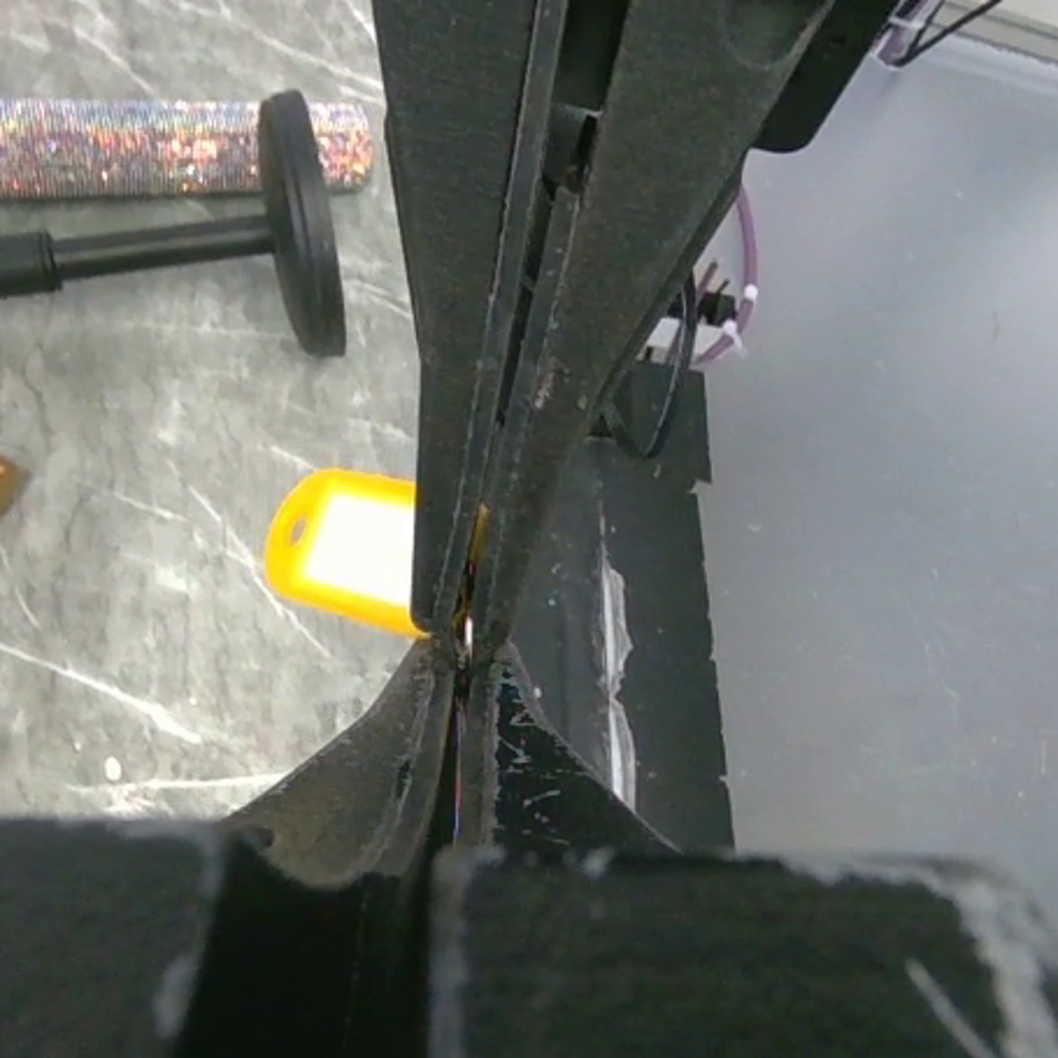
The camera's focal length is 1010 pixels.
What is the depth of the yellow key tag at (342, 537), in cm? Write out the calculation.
True size: about 2.2 cm
Opposite edges: (342, 470), (342, 615)
Size in pixels = 615 - 470 = 145 px
Depth = focal length * true size / size in pixels = 1010 * 2.2 / 145 = 15.3 cm
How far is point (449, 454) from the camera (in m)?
0.111
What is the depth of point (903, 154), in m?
0.658
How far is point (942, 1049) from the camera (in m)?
0.030
